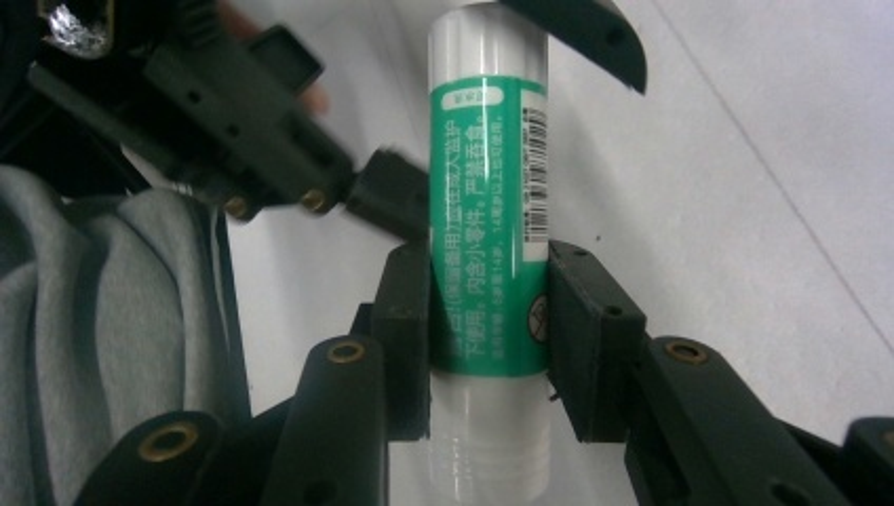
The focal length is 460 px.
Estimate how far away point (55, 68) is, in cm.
10.0
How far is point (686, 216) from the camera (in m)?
0.128
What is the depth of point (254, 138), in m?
0.109
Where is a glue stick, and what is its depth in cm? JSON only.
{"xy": [488, 460], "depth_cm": 8.3}
